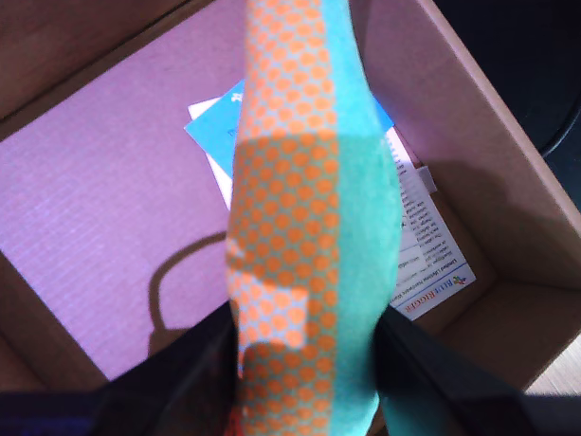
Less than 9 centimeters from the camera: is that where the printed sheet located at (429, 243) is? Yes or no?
no
